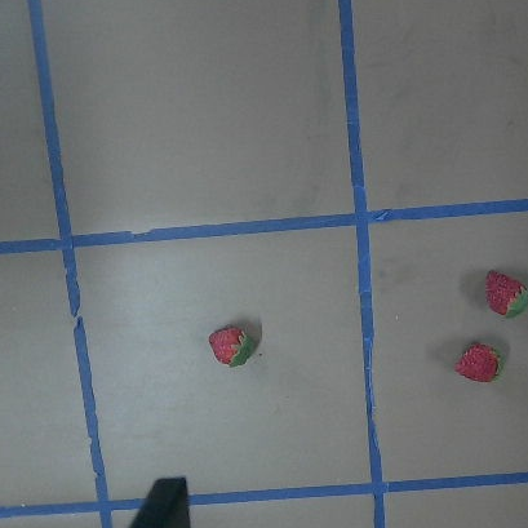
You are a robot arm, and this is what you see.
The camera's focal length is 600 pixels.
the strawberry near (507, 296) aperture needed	3.3 centimeters
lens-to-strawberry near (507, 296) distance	46.8 centimeters
